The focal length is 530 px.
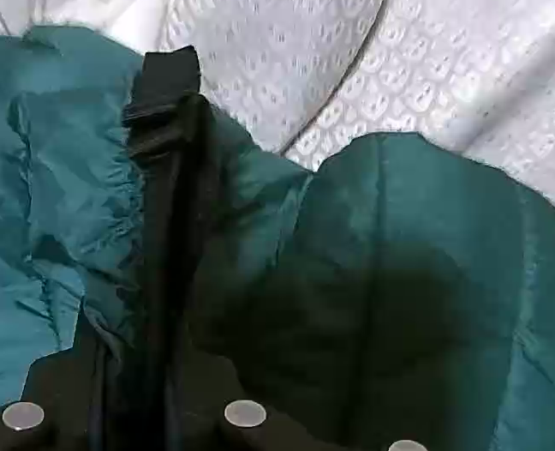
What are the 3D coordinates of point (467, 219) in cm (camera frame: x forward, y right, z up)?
(14.4, 5.5, 0.1)

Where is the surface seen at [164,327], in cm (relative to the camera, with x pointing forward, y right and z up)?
(9.0, -1.9, -1.8)

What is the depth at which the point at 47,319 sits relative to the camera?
0.131 metres

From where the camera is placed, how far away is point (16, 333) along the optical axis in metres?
0.128

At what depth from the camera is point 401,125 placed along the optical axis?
20.5cm

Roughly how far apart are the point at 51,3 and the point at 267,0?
84 mm

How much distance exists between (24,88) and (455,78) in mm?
162

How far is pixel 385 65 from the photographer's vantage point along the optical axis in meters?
0.207

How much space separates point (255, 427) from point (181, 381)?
0.017m

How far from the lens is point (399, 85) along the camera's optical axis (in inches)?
8.08

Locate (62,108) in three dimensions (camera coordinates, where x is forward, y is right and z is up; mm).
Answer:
(149, -65, 36)

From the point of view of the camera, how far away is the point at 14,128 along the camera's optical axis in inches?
5.84

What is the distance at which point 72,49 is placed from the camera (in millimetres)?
158

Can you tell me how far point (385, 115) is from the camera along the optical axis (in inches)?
8.10

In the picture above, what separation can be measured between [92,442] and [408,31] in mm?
195

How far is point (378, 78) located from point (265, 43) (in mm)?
53

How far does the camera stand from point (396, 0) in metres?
0.210
